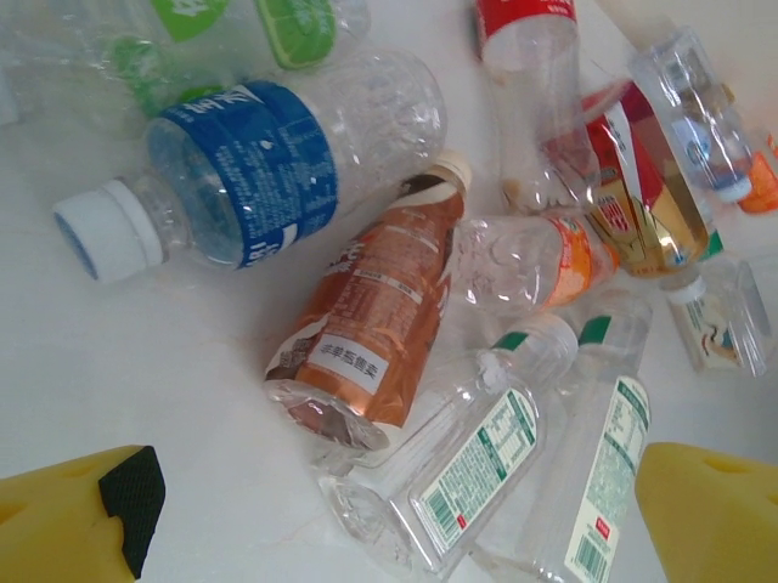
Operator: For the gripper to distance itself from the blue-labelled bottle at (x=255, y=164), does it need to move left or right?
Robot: Right
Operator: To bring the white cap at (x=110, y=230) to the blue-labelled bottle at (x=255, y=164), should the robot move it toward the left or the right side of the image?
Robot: Right
